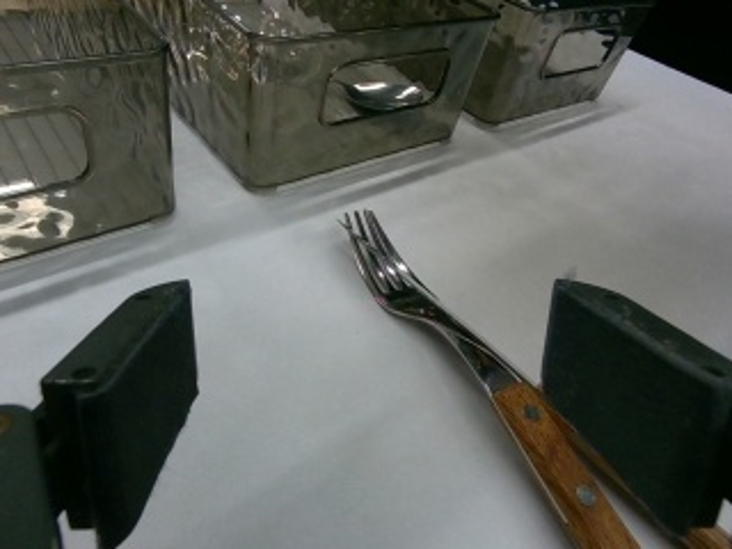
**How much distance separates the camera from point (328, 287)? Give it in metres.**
0.211 metres

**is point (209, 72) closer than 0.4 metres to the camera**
yes

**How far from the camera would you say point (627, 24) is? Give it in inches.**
14.5 inches

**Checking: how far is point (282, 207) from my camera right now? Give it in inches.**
9.6 inches

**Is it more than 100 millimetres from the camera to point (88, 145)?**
yes

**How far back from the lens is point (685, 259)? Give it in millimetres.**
281 millimetres

